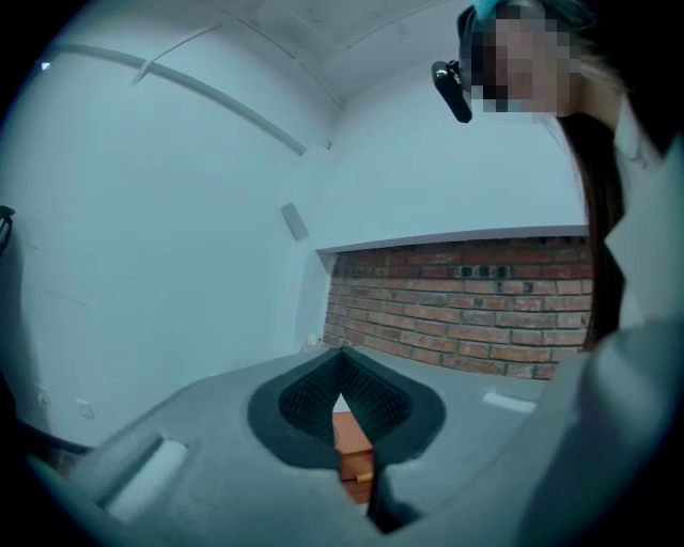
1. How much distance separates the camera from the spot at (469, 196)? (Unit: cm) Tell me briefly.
Roughly 46.1 centimeters from the viewpoint.
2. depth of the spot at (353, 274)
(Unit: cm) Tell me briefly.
Somewhere near 92.2 centimeters.
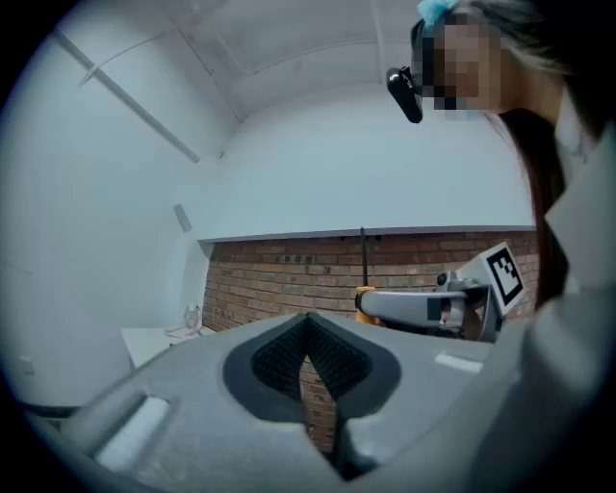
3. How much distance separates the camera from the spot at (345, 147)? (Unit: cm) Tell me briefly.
Roughly 82.1 centimeters from the viewpoint.
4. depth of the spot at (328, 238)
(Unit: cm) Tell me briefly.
Somewhere near 81.9 centimeters.
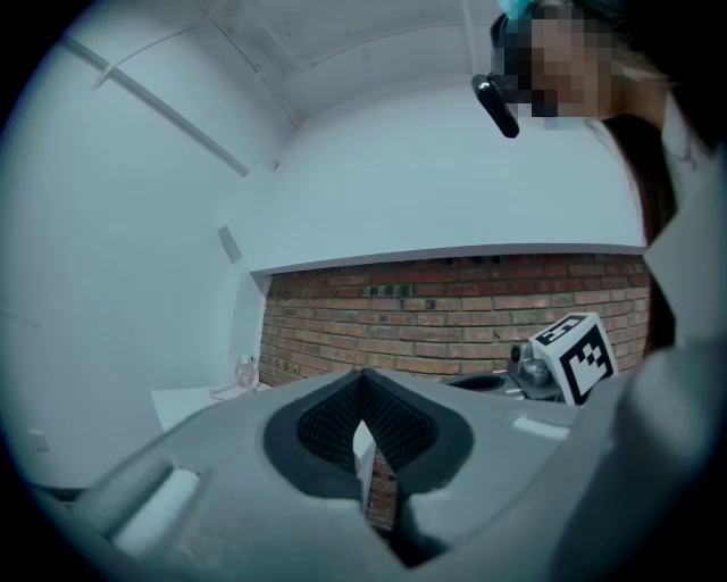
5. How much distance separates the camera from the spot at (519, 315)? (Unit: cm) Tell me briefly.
Roughly 50.5 centimeters from the viewpoint.
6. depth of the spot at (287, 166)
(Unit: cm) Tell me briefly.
Somewhere near 111.5 centimeters.
